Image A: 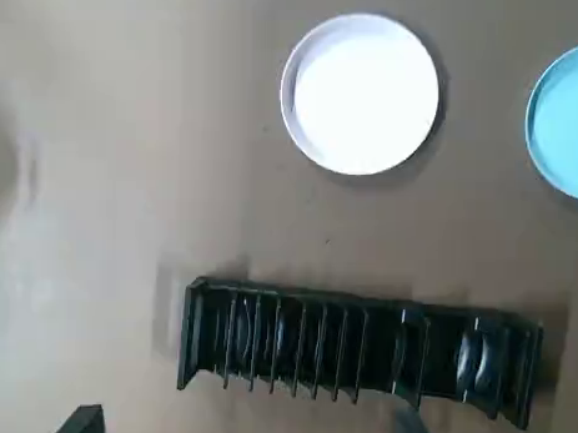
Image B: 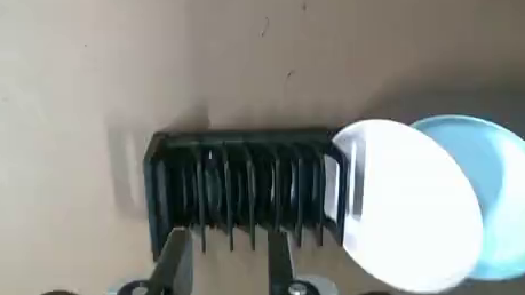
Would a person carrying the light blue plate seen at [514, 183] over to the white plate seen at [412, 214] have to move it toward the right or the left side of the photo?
left

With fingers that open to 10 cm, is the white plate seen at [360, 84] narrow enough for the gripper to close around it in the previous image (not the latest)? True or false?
false

